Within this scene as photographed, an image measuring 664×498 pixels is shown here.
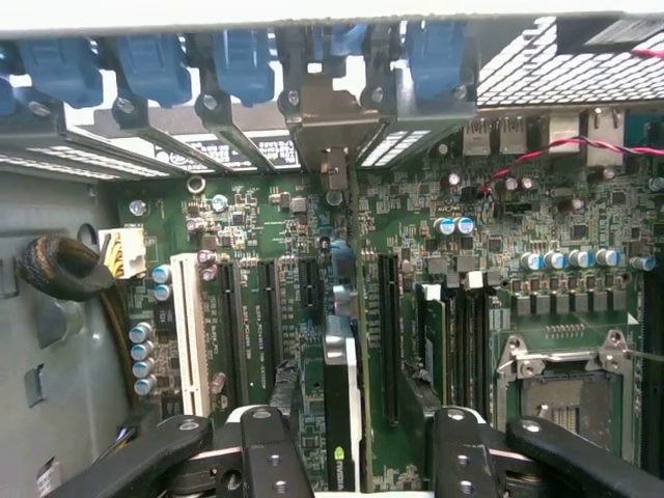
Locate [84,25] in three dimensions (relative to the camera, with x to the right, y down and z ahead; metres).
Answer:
(-0.036, -0.033, 0.059)

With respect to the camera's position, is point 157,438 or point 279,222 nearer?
point 157,438

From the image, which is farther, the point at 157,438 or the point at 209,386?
the point at 209,386

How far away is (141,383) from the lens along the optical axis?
0.677 ft

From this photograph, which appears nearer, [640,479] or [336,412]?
[640,479]

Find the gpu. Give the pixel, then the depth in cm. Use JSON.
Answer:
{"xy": [340, 415], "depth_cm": 14.2}

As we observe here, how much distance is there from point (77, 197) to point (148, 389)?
10.0 centimetres

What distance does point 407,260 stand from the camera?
0.700 feet

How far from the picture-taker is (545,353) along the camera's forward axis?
8.64 inches

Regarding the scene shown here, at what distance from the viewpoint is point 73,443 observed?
0.569 feet

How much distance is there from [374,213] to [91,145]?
131 mm

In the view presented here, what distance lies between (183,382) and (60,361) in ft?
0.180

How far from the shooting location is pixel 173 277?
198mm

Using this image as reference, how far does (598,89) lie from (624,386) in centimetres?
16.2

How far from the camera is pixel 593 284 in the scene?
0.712ft

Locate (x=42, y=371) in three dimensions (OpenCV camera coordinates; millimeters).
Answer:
(-113, 46, 158)

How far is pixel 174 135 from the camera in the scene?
113mm

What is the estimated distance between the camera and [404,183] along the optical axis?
211 mm
